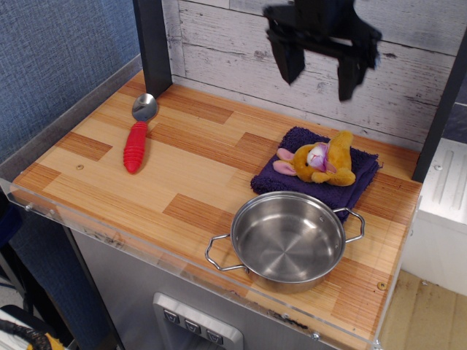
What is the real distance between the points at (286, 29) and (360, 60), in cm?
7.0
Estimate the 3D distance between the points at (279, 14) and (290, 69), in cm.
5.3
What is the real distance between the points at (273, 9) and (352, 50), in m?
0.077
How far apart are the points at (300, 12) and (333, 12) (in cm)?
2.4
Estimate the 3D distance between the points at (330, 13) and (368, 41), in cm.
3.5
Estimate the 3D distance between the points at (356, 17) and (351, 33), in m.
0.018
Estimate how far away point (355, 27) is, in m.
0.335
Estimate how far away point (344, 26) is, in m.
0.338
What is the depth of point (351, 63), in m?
0.339
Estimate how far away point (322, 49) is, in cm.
36.0
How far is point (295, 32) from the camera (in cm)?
37.4
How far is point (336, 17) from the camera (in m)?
0.338
